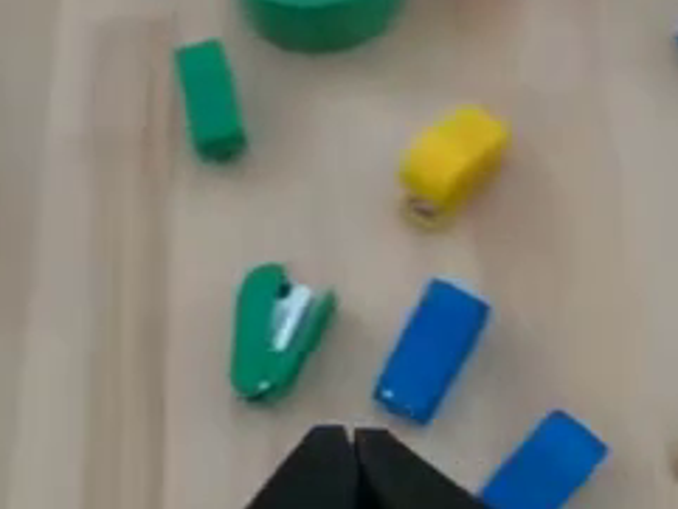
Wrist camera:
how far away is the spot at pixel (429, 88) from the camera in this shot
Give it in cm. 30.9 cm
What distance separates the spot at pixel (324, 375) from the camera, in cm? 26.8 cm
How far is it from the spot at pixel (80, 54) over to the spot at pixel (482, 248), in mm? 159 mm
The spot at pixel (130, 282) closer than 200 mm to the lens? No
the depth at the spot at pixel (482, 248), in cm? 28.3 cm
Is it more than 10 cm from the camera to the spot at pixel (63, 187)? Yes
